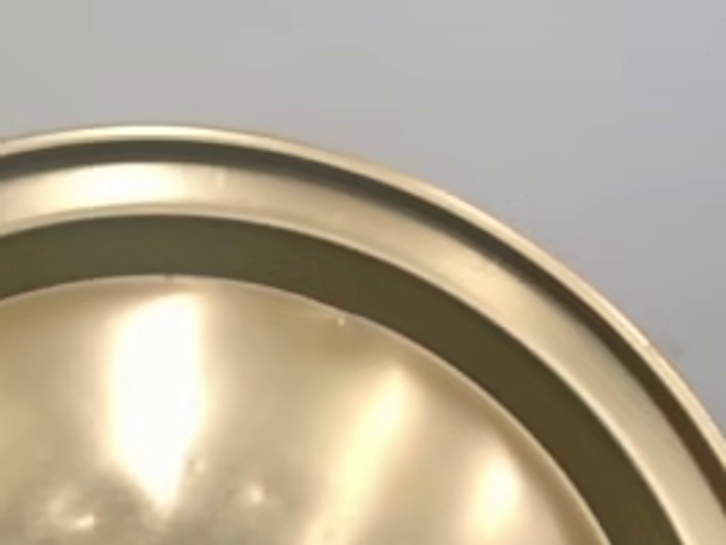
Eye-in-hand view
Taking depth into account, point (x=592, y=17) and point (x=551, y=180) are 62 mm apart.
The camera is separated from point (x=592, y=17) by 421 mm.
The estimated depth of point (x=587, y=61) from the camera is 420 mm.
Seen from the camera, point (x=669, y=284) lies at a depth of 419 mm.
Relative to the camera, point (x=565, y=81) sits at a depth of 418 mm.
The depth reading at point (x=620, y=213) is 418 mm.
